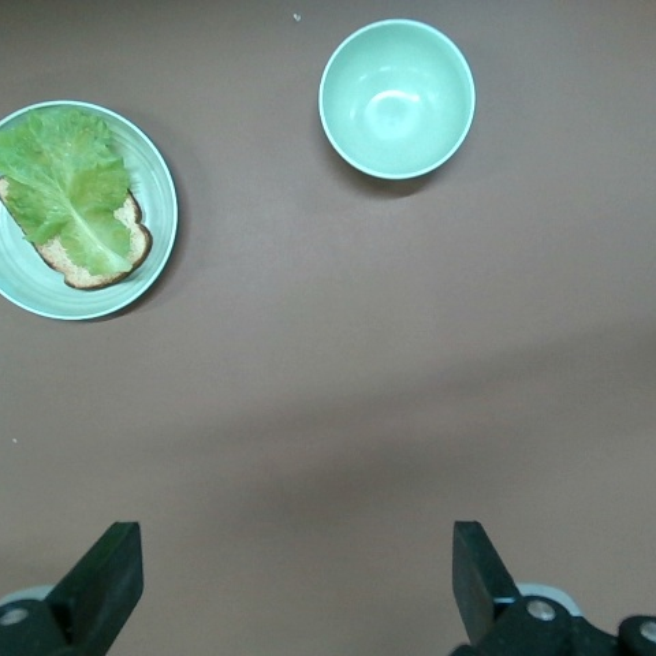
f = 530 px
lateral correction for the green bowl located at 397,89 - right
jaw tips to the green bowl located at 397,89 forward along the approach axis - 0.35 m
